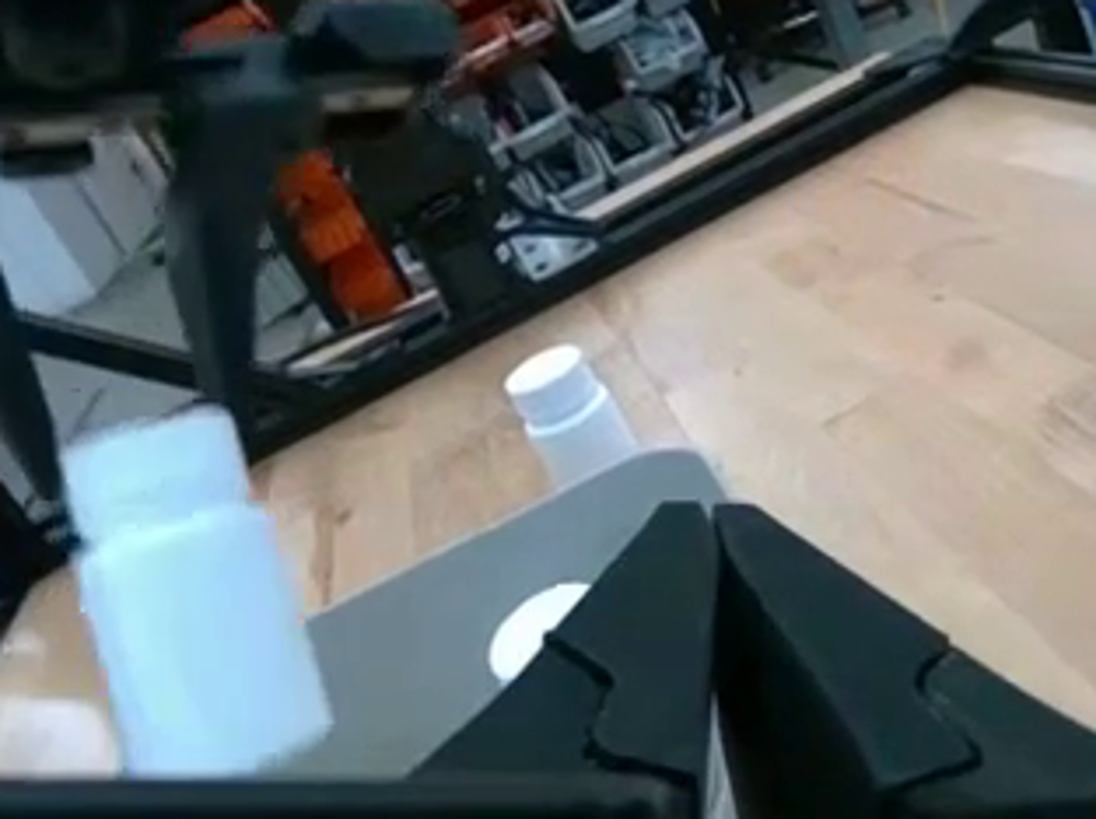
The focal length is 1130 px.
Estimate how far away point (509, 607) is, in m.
0.35
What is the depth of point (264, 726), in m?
0.22
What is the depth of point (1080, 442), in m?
0.39
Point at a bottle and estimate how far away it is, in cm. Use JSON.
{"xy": [183, 572], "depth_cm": 21.4}
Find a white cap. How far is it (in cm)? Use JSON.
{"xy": [152, 470], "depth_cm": 21.7}
